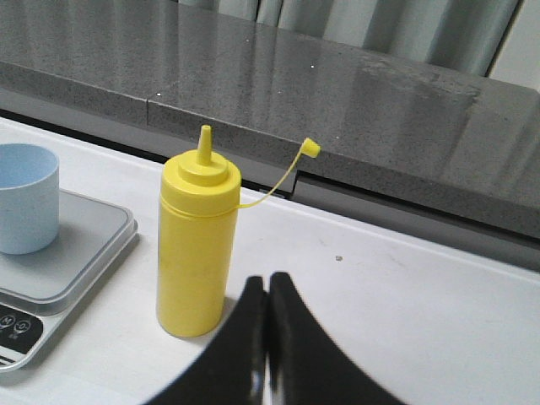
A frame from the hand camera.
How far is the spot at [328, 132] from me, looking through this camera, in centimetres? 58.4 centimetres.
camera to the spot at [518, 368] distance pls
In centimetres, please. 41.7 centimetres.
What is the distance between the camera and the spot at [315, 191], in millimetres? 591 millimetres.
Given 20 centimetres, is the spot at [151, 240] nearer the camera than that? Nope.
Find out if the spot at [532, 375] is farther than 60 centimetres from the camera Nope.
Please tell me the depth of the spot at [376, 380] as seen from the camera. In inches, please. 15.0 inches.
